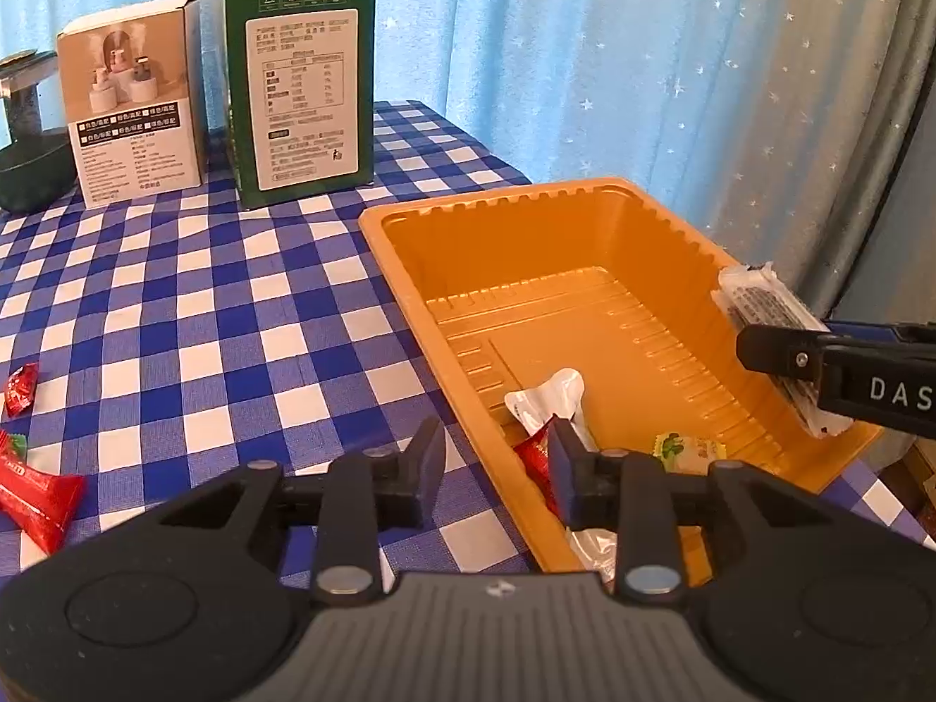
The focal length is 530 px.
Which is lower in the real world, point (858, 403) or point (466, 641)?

Point (858, 403).

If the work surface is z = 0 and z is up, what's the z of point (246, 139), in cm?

6.3 cm.

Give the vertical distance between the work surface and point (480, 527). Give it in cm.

0.0 cm.

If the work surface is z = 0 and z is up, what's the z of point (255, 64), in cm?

12.6 cm.

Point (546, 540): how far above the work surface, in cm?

6.3 cm.

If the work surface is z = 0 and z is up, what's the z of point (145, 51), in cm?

14.0 cm.

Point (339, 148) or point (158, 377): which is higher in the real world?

Point (339, 148).

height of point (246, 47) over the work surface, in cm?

14.2 cm.

